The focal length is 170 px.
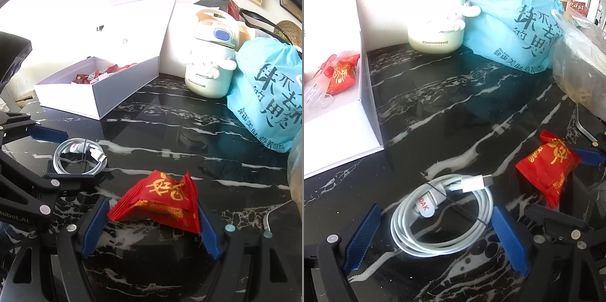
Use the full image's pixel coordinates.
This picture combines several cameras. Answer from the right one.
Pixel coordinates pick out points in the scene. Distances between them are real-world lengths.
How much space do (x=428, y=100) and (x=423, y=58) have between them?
0.11 meters

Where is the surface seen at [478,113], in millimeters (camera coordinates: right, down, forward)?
(26, -41, 177)

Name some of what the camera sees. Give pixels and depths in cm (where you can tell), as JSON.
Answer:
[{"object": "coiled white cable", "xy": [442, 216]}, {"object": "clear bag", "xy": [587, 74]}, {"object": "blue plastic bag", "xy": [512, 29], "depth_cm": 17.6}, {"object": "open white box", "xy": [367, 98]}, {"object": "cream mug", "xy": [434, 31], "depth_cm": 19.2}]

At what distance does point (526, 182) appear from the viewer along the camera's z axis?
5.45 inches

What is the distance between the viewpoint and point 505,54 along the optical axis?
0.22m

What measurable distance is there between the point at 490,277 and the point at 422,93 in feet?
0.65

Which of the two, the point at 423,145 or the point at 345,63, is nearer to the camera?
the point at 423,145

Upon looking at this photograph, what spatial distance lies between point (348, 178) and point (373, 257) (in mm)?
73

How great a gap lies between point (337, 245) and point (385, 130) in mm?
120

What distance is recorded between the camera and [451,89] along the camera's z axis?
195 mm

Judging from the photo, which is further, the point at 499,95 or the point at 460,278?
the point at 499,95

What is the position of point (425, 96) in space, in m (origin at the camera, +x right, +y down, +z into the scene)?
(-0.034, -0.064, 0.184)

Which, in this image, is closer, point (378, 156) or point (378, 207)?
point (378, 207)

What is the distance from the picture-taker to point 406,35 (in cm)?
25.5

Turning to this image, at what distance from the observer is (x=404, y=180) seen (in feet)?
0.42

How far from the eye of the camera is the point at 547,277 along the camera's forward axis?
43mm

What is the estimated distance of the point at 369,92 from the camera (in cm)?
17.4

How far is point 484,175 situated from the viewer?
138 mm
